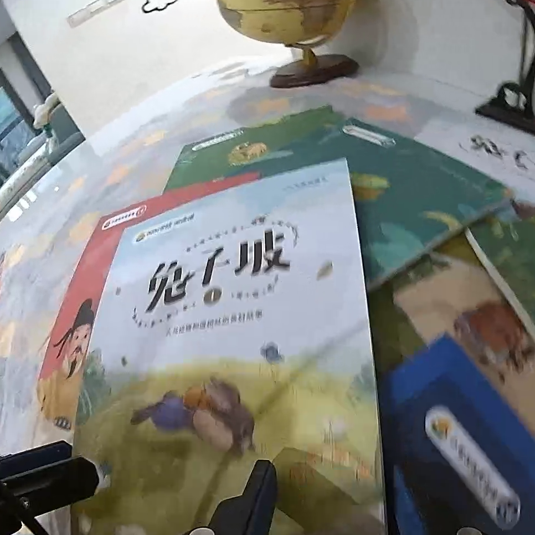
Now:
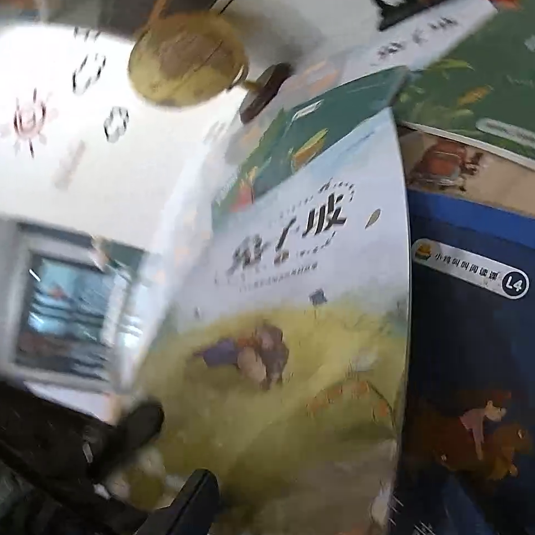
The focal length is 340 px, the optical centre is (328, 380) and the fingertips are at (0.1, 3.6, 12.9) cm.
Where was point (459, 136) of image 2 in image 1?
[527, 319]
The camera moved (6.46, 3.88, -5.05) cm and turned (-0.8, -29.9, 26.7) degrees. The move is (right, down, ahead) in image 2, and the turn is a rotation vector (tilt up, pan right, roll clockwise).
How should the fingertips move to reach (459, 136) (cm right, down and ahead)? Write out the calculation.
Match in image 1: (527, 319)
Lens distortion: significant, but it mostly cancels in the depth
Without the rotation = (527, 319) rotated by (0.8, 29.9, -26.7) degrees = (804, 77)
Shift in x = 804 - 459 = 345 px
Pixels from centre = 804 - 328 = 476 px
Depth = (focal length × move right - pixels from centre × move ahead) / shift = (340 × 6.46 - 476 × (-5.05)) / 345 = (2196.4 - (-2403.8)) / 345 = 4600.2 / 345 = 13.3 cm
Right of the camera ≈ 6.8 cm
Down from the camera ≈ -12.7 cm
Offset = (right, down, depth) - fingertips = (6.8, -12.7, 13.3) - (0.1, 3.6, 12.9) = (6.7, -16.3, 0.4) cm
Between the fingers? no
